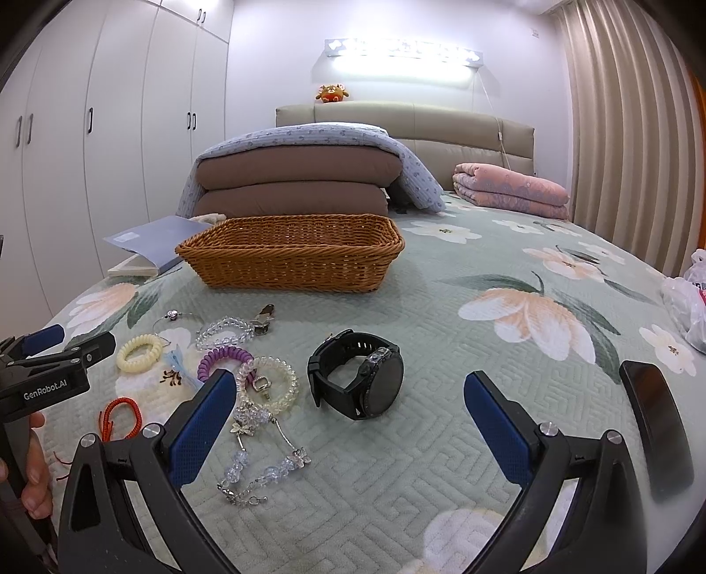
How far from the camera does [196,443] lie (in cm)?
6.7

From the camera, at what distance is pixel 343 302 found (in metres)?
0.305

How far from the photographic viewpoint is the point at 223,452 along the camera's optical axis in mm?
135

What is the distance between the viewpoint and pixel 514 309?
28.6 cm

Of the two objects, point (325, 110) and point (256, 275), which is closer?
point (256, 275)

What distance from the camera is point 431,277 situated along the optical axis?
0.368 m

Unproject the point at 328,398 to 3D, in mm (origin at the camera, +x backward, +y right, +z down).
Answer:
(-165, -15, 66)

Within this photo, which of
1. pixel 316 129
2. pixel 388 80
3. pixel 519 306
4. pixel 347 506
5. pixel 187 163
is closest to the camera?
pixel 347 506

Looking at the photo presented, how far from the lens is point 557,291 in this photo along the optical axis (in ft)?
1.094

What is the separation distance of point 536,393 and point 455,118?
1.915 m

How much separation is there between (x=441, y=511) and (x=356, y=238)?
0.399 metres

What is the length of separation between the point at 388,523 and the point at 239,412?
0.398 ft

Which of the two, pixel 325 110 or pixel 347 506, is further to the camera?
pixel 325 110

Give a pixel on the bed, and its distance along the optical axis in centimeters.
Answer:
(441, 318), 27.5 centimeters

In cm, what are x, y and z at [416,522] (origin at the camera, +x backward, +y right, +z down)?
(-10.0, 3.4, 11.8)

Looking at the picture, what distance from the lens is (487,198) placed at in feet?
3.845

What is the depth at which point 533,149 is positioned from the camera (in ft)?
4.898

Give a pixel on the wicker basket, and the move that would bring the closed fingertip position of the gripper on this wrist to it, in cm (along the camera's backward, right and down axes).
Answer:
(291,261), offset (-16.2, -6.7, -7.3)

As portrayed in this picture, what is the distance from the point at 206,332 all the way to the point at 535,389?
0.312 metres
